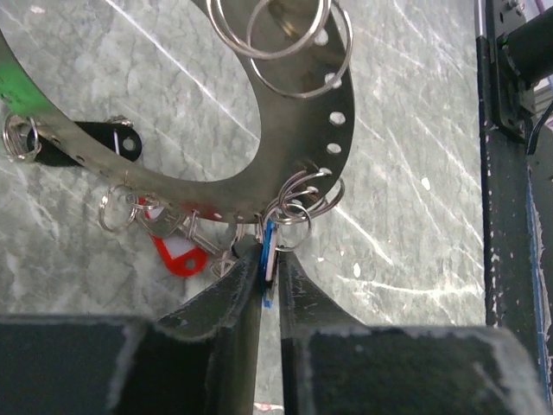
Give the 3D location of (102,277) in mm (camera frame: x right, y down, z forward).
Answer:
(-79, 32, 171)

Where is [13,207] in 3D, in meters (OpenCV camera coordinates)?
(-0.113, 0.000, 0.161)

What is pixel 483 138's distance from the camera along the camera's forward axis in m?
0.362

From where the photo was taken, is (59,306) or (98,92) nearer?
(59,306)

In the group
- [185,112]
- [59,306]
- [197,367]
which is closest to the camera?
[197,367]

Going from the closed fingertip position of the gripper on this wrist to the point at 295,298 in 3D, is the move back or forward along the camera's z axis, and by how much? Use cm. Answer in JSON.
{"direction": "back", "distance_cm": 5.8}

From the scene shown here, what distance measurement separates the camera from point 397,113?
302mm

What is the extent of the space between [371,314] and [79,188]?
0.182 m

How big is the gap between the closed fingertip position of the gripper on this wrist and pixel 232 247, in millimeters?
44

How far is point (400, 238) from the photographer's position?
0.877ft

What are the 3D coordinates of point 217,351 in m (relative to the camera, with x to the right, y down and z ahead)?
(-0.010, 0.025, 0.064)

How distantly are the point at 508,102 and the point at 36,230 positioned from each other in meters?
0.426

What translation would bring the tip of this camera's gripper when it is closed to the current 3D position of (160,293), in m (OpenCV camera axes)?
(-0.054, 0.023, 0.031)

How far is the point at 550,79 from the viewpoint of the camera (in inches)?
18.43

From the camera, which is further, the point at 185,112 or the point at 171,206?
the point at 185,112

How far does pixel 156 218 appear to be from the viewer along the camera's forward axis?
0.179m

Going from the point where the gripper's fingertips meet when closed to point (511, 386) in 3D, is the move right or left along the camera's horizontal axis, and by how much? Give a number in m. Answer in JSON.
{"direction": "right", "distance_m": 0.021}

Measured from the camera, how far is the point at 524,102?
0.384 metres

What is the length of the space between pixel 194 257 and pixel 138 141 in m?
0.066

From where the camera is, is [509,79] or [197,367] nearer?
[197,367]

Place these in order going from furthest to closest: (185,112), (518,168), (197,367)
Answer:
(518,168)
(185,112)
(197,367)

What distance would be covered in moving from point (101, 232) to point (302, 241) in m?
0.110

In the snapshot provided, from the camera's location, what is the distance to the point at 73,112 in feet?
0.601

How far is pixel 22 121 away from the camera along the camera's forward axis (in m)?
0.165

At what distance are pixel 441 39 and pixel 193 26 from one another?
262 mm

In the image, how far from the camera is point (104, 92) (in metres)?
0.193

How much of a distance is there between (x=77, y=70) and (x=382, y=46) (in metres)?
0.239
